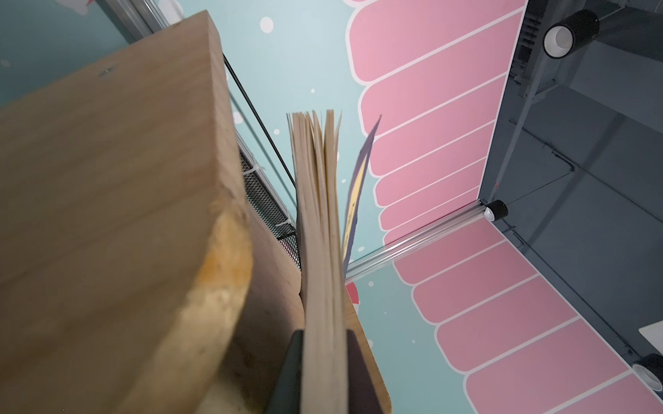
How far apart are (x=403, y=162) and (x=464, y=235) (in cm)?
35.6

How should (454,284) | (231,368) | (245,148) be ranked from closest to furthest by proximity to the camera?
(231,368)
(245,148)
(454,284)

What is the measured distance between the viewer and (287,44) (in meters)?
0.326

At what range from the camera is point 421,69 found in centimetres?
43.3

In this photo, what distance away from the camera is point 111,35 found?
25.4 cm

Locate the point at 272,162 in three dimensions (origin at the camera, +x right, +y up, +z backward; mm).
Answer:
(-101, 72, -436)

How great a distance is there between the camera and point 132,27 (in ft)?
0.759

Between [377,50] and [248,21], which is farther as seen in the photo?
[377,50]

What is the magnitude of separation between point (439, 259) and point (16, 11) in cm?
86.0

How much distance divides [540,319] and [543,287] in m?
0.077

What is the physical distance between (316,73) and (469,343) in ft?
2.138

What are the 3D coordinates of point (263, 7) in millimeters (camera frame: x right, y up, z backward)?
(-80, 217, -290)

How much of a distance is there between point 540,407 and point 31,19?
94.0cm

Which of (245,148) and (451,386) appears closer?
(245,148)

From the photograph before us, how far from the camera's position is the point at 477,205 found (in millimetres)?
798

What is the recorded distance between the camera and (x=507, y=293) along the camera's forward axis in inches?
26.47

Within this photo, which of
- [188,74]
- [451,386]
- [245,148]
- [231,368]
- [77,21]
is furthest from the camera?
[451,386]

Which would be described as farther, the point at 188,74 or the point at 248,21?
the point at 248,21

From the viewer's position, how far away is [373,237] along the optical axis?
737 mm

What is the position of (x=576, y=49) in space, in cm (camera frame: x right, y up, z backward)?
(130.1, 78.8, -140.1)

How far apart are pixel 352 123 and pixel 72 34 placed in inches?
14.21

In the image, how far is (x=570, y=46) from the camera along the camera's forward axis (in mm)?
1381

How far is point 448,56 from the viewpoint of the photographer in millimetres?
436
